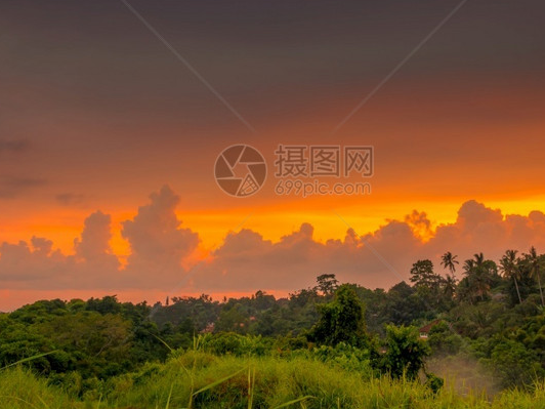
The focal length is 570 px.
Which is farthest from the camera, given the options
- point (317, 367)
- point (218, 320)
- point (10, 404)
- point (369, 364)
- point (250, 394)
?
point (218, 320)

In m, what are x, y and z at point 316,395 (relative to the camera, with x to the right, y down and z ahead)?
(0.77, 3.31, 10.05)

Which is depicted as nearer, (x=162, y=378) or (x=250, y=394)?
(x=250, y=394)

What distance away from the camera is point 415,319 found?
66.1m

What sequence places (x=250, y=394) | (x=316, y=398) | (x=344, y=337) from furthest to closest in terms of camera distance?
(x=344, y=337)
(x=316, y=398)
(x=250, y=394)

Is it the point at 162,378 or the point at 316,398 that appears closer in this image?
the point at 316,398

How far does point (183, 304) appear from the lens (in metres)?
71.3

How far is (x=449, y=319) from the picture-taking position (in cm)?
6234

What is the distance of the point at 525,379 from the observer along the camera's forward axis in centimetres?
3570

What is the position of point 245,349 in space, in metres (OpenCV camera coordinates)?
(-0.88, 4.79, 19.23)

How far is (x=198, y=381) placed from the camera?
11.2 m

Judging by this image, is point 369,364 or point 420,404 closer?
point 420,404

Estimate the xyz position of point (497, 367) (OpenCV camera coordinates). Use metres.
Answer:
(14.58, 10.55, 36.91)

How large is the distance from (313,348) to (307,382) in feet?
32.8

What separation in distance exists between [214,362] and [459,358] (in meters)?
28.2

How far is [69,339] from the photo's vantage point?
31.5m

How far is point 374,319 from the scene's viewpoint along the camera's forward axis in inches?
2594

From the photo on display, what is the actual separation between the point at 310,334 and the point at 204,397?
1088cm

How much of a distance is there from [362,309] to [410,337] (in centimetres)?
754

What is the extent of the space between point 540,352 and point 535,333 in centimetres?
294

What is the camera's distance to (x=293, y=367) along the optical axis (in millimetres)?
12828

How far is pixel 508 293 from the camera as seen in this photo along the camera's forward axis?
68679mm

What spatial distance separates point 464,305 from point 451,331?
9943 mm
